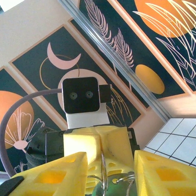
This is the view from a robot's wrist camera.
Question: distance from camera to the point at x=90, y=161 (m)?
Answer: about 0.097m

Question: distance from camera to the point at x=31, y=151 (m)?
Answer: about 0.233m

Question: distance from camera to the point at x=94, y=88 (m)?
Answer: about 0.192m

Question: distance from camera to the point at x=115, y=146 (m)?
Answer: about 0.102m

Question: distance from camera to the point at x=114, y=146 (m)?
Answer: about 0.101m

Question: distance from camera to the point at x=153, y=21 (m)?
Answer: about 0.508m

